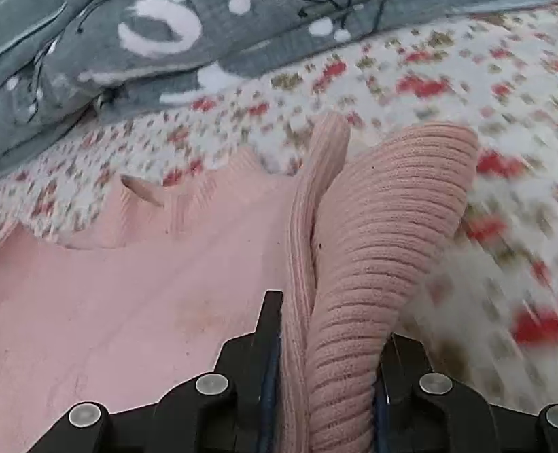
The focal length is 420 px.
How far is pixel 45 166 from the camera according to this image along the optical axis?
0.522 m

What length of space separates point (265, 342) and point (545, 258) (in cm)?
13.1

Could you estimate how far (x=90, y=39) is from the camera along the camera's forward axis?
392mm

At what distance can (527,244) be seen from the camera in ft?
0.538

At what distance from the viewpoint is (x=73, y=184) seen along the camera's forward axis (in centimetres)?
44.3

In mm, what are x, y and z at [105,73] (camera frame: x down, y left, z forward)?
(-163, 195, 413)

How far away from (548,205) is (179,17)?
35.4cm

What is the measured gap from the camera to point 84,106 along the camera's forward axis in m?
0.552

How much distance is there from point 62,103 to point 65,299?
32.9 cm

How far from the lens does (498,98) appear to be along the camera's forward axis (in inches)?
9.15

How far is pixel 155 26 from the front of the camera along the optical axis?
37.2 cm

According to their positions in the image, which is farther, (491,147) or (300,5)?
(300,5)

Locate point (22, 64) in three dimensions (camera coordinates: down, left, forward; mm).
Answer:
(-207, 351, 457)

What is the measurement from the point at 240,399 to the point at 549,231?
156mm

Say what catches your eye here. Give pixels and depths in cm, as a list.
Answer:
- ribbed sleeve (383, 250): 10.7 cm

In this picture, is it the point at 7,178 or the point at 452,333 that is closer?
the point at 452,333

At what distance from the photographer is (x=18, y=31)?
0.446m

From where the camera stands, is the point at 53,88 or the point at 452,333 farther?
the point at 53,88
